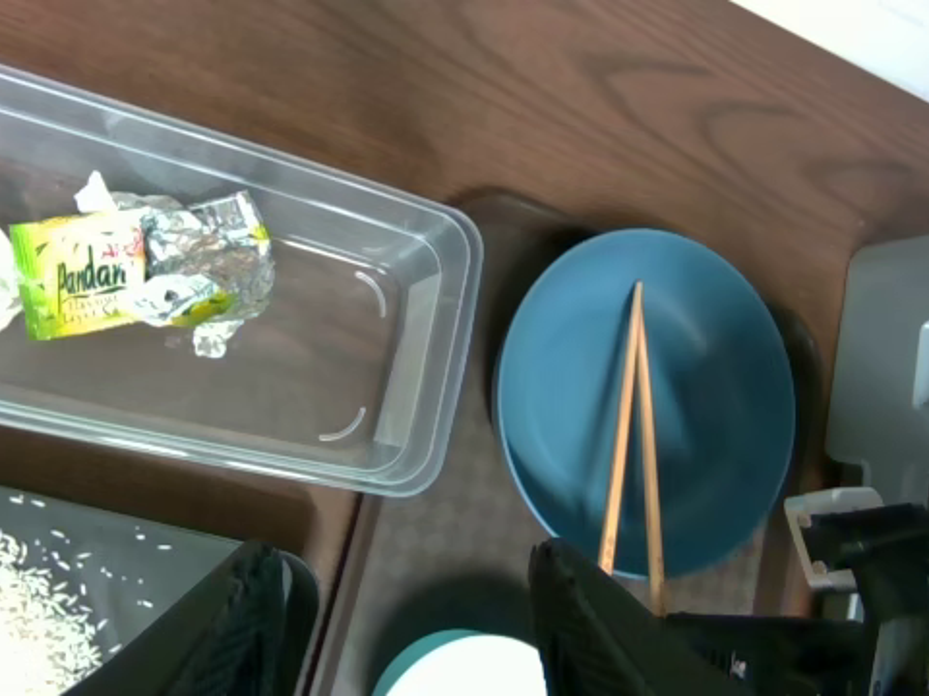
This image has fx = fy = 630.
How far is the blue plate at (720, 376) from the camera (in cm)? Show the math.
True size ≈ 18.7 cm
Edges: (500, 363), (793, 434)
Apparent size = √((793 - 500)² + (434 - 363)²) = 301 px
Distance from the camera = focal length × true size / apparent size = 630 × 18.7 / 301 = 39.1 cm
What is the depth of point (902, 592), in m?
0.241
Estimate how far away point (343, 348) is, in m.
0.366
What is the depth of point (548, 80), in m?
0.421
